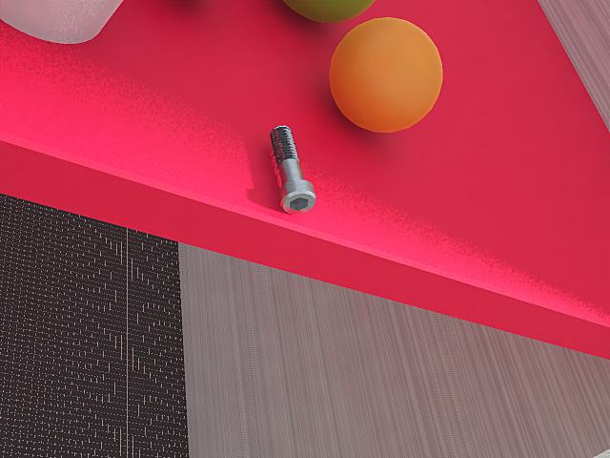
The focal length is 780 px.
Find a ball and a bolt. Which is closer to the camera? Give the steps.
Ball: at (385, 74), depth ≈ 36.7 cm
Bolt: at (291, 174), depth ≈ 32.9 cm
Compare the depths: 32.9 < 36.7
Closer: bolt
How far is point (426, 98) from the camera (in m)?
0.378
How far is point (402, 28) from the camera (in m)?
0.374
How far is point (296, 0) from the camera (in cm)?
42.0
